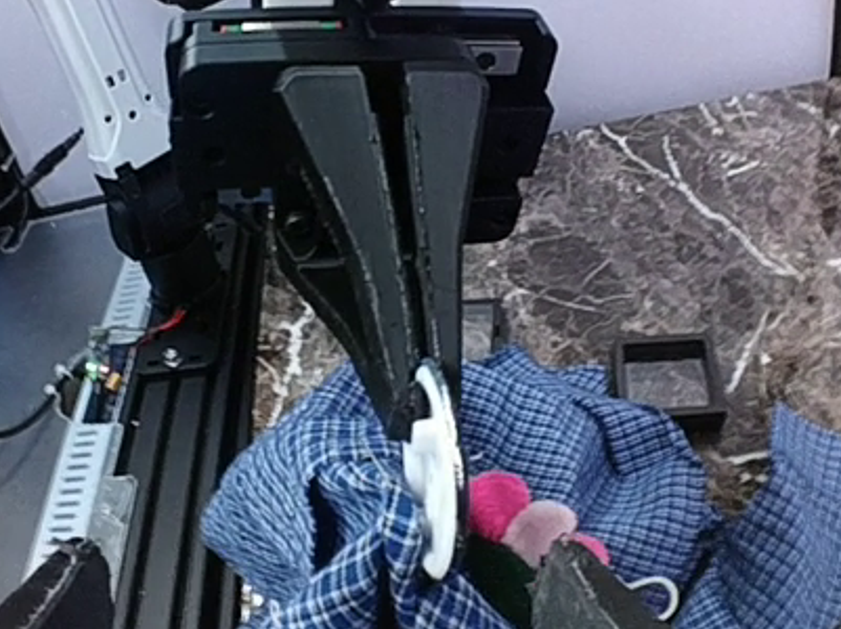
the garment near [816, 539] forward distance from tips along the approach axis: 4.8 in
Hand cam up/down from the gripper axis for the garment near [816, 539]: down
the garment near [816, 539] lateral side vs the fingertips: right
